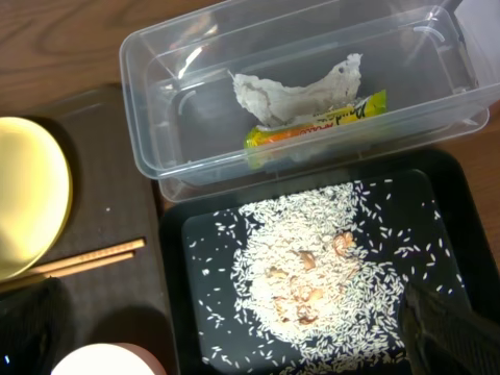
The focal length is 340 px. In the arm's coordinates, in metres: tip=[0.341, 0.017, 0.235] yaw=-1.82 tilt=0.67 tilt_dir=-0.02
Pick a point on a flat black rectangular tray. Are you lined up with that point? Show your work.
Flat black rectangular tray: at (456, 225)
Spot straight below the gripper: (272, 275)
Error right in the image ≈ 0.163 m
Error up in the image ≈ 0.046 m
Image right, in the arm's axes = (cos(yaw), sin(yaw)) = (cos(-1.82), sin(-1.82)) = (-0.247, -0.969)
Image up, in the arm's axes = (-sin(yaw), cos(yaw)) = (0.969, -0.247)
Move = error right × image right + error up × image up = 0.163 × (-0.247, -0.969) + 0.046 × (0.969, -0.247) = (0.004, -0.169) m
New position = tip + move = (0.341, 0.017) + (0.004, -0.169) = (0.345, -0.152) m
Length of the move = √(0.004² + (-0.169)²) = 0.169 m
Lined up (within 0.02 m)? 0.169 ≥ 0.02, so no
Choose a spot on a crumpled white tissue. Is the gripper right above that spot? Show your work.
Crumpled white tissue: at (295, 92)
Spot straight below the gripper: (272, 275)
Error right in the image ≈ 0.027 m
Error up in the image ≈ 0.178 m
Image right, in the arm's axes = (cos(yaw), sin(yaw)) = (cos(-1.82), sin(-1.82)) = (-0.247, -0.969)
Image up, in the arm's axes = (-sin(yaw), cos(yaw)) = (0.969, -0.247)
Move = error right × image right + error up × image up = 0.027 × (-0.247, -0.969) + 0.178 × (0.969, -0.247) = (0.166, -0.070) m
New position = tip + move = (0.341, 0.017) + (0.166, -0.070) = (0.507, -0.053) m
Length of the move = √(0.166² + (-0.070)²) = 0.180 m
Lined up (within 0.02 m)? 0.180 ≥ 0.02, so no
